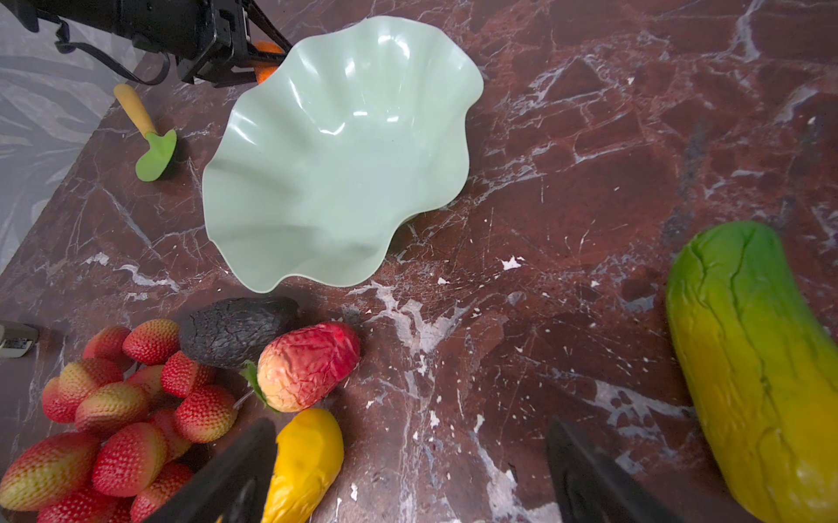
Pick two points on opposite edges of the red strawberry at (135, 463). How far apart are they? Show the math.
Actual size ≈ 3.6 cm
Edges: (103, 446), (157, 475)
Size in the image = sqrt((157 - 103)^2 + (475 - 446)^2) = 61 px
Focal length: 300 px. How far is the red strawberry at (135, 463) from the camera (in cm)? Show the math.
Depth = focal length * actual size / size in the image = 300 * 3.6 / 61 = 17.7 cm
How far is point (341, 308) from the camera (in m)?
0.240
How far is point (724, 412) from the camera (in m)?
0.129
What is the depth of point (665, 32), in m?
0.232
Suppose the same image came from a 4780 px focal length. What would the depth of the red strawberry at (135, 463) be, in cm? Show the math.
Depth = focal length * actual size / size in the image = 4780 * 3.6 / 61 = 282.1 cm
